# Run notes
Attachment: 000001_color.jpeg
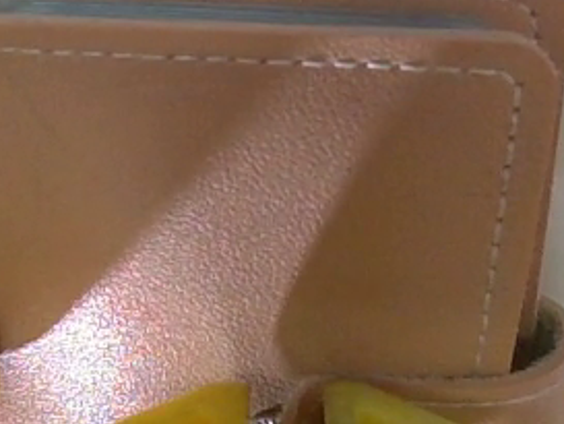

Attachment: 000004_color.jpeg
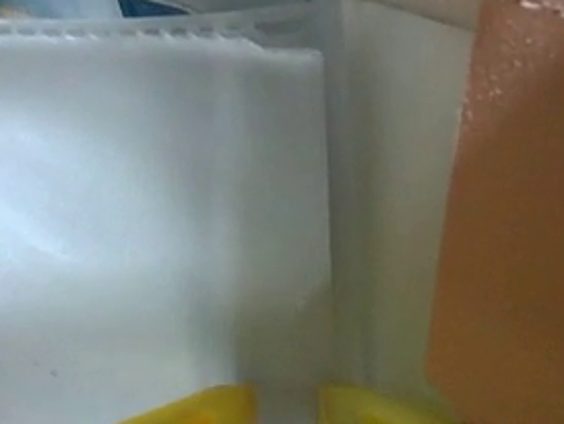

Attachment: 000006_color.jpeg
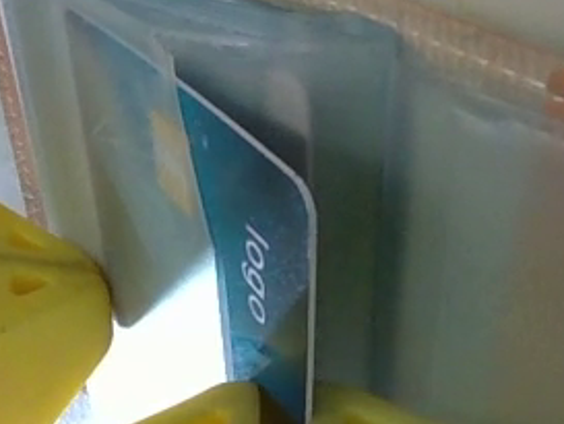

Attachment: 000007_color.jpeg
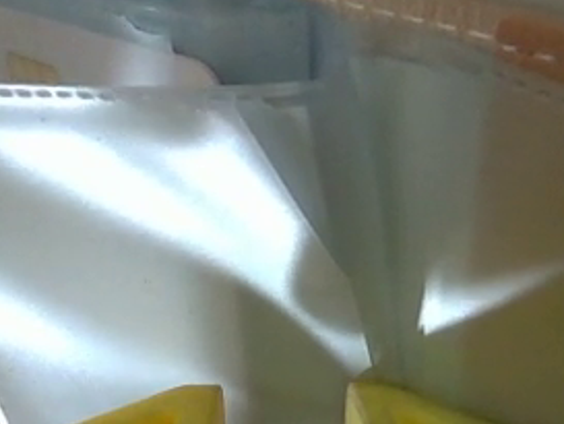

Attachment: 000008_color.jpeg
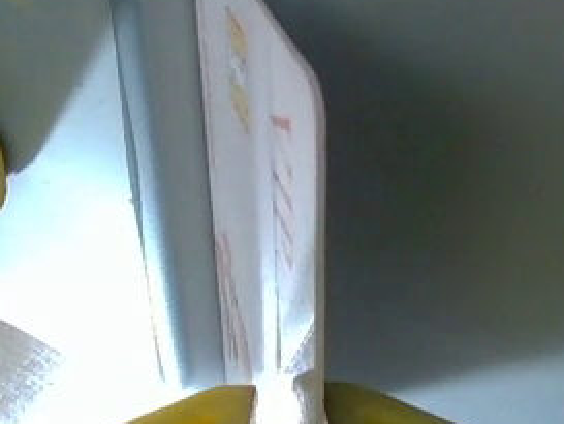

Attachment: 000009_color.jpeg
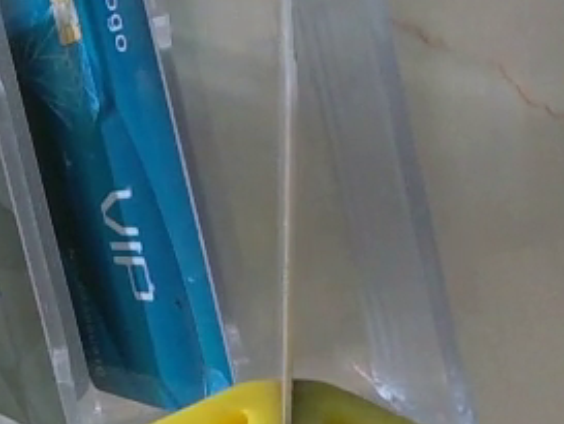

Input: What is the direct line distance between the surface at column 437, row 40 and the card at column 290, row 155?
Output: around 0.041 m
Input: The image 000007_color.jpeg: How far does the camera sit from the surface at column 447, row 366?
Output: around 0.082 m
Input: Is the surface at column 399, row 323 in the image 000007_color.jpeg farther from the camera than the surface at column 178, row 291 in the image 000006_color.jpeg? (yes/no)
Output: no
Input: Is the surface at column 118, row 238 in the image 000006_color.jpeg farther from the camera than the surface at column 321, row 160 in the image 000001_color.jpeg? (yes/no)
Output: yes
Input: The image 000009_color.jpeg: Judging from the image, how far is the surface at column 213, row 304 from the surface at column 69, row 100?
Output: around 0.049 m
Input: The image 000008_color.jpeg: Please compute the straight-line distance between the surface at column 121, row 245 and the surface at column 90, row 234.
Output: around 0.007 m
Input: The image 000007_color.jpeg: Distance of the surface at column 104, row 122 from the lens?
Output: around 0.090 m
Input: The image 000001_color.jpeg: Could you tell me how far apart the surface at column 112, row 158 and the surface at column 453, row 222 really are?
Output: around 0.034 m
